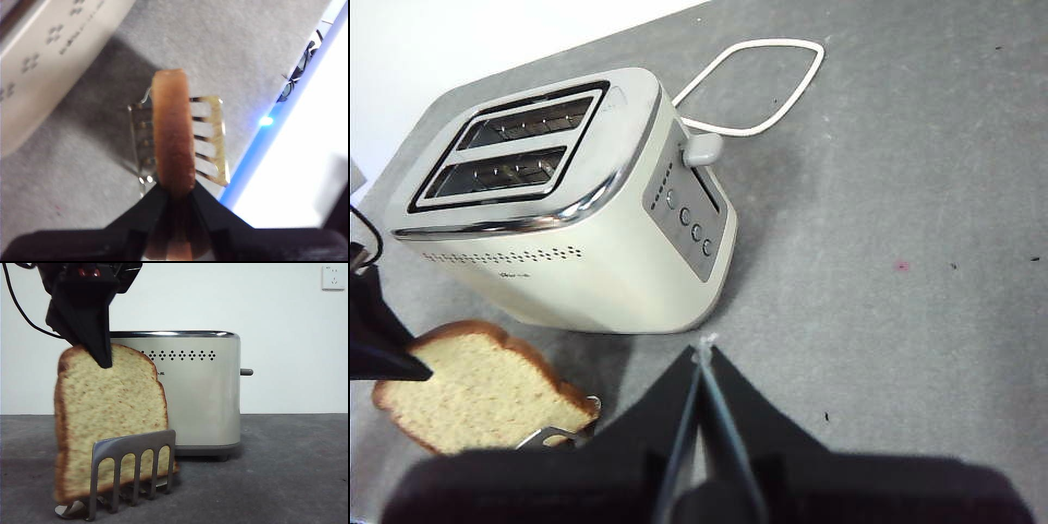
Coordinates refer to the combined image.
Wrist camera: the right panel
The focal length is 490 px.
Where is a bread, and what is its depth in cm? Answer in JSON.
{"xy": [475, 391], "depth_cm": 34.1}
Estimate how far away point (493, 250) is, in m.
0.36
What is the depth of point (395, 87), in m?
1.00
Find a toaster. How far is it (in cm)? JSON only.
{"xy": [569, 230], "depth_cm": 31.5}
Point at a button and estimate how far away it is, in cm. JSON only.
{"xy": [701, 148], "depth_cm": 36.0}
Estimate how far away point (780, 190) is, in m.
0.49
